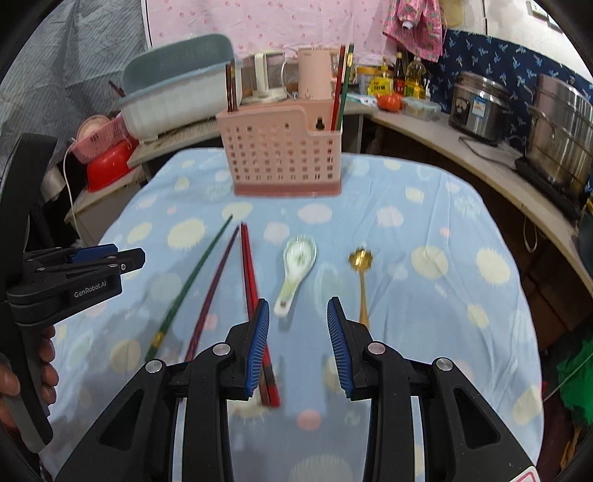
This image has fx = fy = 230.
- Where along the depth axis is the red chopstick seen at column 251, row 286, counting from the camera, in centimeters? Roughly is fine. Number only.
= 25
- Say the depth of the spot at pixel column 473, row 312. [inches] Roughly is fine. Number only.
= 8
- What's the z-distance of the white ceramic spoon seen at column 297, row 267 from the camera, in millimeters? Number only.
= 255
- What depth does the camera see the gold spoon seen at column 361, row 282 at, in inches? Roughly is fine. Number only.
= 10
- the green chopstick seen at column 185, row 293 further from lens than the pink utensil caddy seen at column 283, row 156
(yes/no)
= no
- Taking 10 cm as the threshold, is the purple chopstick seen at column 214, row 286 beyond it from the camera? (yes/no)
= yes
